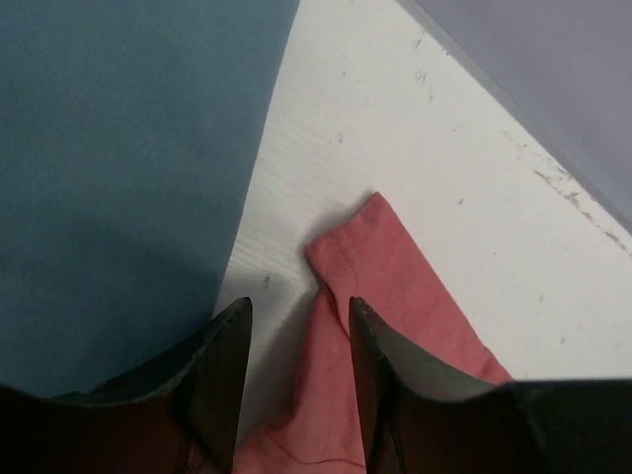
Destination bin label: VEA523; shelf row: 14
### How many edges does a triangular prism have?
A triangular prism has nine edges.

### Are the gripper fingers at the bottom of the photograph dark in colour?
Yes, the gripper fingers are black.

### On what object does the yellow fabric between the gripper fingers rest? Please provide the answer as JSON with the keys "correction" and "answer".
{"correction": "The fabric between the gripper fingers is reddish-pink, not yellow.", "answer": "It rests on a white surface."}

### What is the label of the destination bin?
The label is VEA523.

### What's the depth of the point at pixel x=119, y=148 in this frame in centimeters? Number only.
11.1

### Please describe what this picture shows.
The picture shows a black two-fingered gripper above a piece of reddish-pink fabric on a worn white surface, with a large teal-blue area on the left and a grey area at the upper right.

